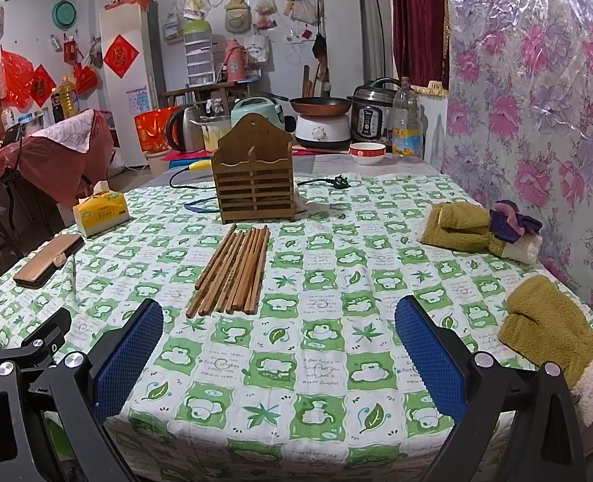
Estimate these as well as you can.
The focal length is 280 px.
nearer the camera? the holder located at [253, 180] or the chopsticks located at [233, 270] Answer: the chopsticks
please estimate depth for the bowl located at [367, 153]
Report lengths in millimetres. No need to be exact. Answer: 841mm
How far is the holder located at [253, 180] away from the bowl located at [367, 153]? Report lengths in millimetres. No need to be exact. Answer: 490mm
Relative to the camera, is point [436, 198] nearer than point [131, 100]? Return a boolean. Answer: true
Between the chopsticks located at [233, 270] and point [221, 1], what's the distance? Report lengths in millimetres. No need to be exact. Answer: 2720mm
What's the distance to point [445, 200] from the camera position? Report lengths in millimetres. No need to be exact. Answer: 571mm
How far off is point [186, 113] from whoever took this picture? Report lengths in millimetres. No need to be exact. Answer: 1116mm
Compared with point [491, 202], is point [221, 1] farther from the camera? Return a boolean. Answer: true
